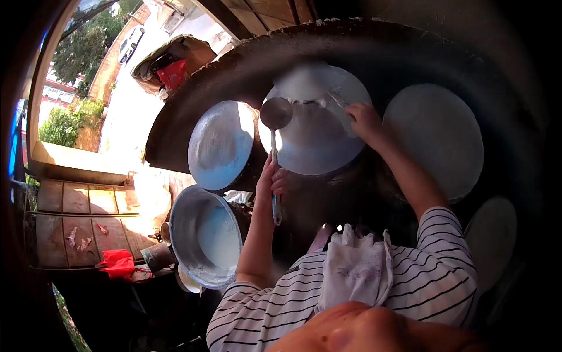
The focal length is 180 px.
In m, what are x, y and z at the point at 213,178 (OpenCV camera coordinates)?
(-0.277, 0.031, 0.665)

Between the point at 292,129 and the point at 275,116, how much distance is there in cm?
7.9

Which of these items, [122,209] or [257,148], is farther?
[122,209]

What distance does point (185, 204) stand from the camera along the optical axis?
36.24 inches

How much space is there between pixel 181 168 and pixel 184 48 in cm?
120.9

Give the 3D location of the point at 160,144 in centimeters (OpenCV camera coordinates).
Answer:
(-70.1, -14.8, 84.0)

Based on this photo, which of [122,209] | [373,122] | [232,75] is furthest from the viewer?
[122,209]

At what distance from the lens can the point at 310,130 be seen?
52.7 cm

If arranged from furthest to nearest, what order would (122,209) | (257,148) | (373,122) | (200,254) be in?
(122,209) → (200,254) → (257,148) → (373,122)

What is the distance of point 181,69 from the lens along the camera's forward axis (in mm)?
1221

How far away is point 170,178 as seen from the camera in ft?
6.92

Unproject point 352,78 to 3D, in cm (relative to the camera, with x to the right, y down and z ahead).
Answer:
(21.5, -29.0, 48.6)

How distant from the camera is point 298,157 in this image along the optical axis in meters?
0.53

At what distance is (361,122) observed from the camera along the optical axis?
1.287 ft

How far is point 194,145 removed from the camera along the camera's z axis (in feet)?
2.43

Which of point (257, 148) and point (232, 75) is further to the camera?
point (232, 75)

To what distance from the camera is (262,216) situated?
41.4cm

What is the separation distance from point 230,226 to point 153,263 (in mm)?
1201

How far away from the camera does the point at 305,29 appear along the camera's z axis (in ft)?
1.55

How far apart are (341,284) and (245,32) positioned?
2.21m

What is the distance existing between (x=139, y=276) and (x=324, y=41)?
2.38 meters

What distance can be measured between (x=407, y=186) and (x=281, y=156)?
1.207ft

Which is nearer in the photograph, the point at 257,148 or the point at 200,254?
the point at 257,148
